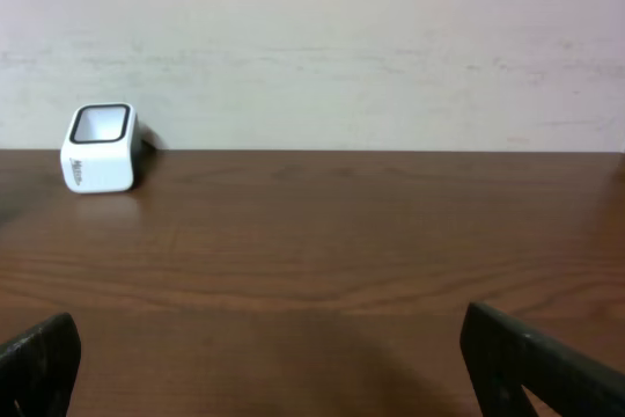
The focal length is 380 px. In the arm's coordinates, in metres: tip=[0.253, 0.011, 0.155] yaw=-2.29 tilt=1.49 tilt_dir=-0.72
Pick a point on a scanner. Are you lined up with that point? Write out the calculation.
Scanner: at (101, 147)
Where the gripper would land, going straight down: below the picture
Offset right in the picture ≈ -0.204 m
Offset up in the picture ≈ 0.373 m
Picture right, in the arm's axes = (cos(yaw), sin(yaw)) = (cos(-2.29), sin(-2.29)) = (-0.659, -0.752)
Picture up, in the arm's axes = (-sin(yaw), cos(yaw)) = (0.752, -0.659)
Move = offset right · picture right + offset up · picture up = -0.204 · (-0.659, -0.752) + 0.373 · (0.752, -0.659) = (0.415, -0.092) m
Goal = tip + move = (0.253, 0.011) + (0.415, -0.092) = (0.668, -0.081) m
Length of the move = √(0.415² + (-0.092)²) = 0.425 m
Lined up (within 0.02 m)? 0.425 ≥ 0.02, so no
